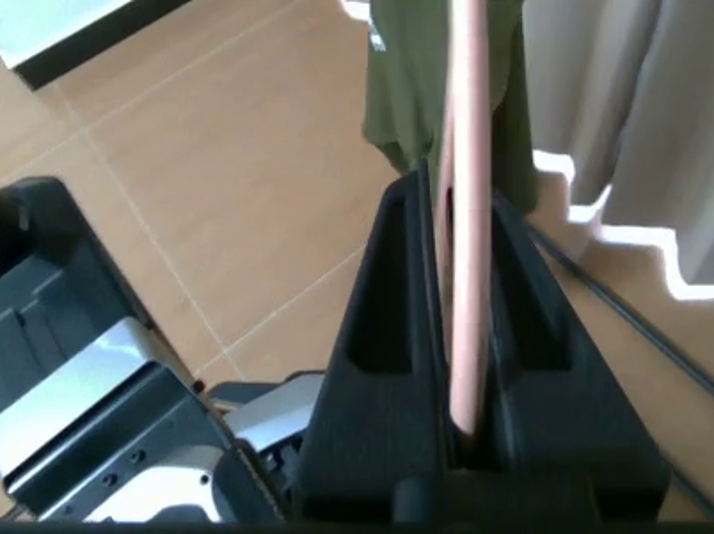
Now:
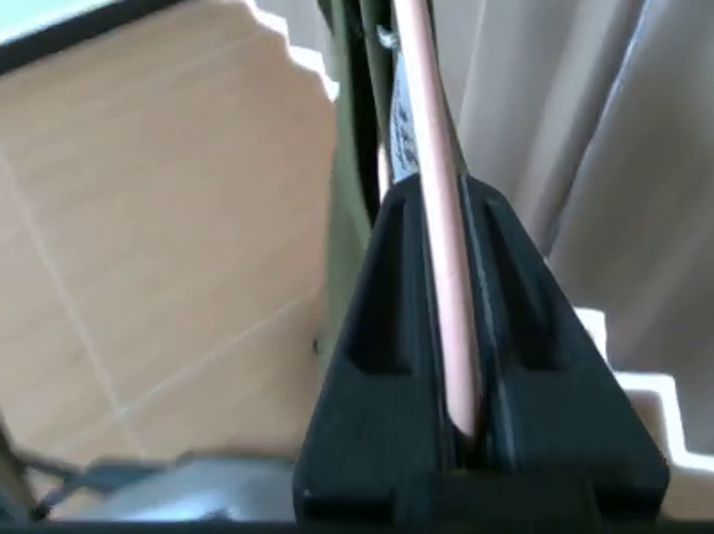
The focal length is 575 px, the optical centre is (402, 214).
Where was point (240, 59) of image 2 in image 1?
[295, 22]
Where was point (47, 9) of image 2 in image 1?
out of view
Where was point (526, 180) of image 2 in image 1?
[587, 101]
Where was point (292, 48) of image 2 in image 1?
[347, 3]
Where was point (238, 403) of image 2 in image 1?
[330, 337]
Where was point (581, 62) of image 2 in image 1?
out of view
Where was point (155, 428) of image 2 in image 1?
[257, 364]
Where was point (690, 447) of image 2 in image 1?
out of view
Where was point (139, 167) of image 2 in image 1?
[214, 134]
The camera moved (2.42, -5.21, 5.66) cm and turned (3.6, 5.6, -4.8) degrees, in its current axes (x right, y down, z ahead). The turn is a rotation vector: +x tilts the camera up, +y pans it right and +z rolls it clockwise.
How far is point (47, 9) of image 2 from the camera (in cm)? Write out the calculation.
Same point in image 1: out of view, so can't triangulate
Depth by eye ≈ 164.1 cm
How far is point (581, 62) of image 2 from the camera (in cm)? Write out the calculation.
Same point in image 1: out of view, so can't triangulate
Depth by eye ≈ 73.6 cm
